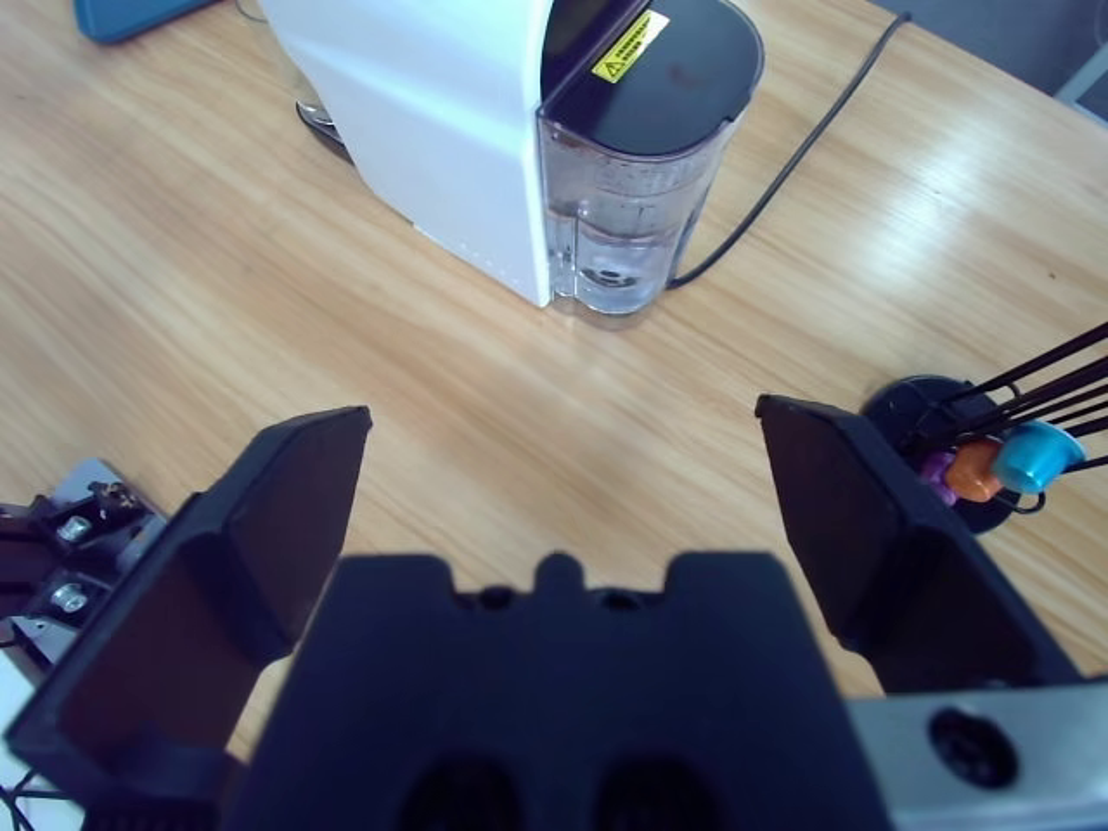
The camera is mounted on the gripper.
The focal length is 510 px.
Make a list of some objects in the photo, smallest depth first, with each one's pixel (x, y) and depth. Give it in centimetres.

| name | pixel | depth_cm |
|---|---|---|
| white coffee machine | [553, 148] | 22.9 |
| orange coffee capsule | [970, 476] | 27.5 |

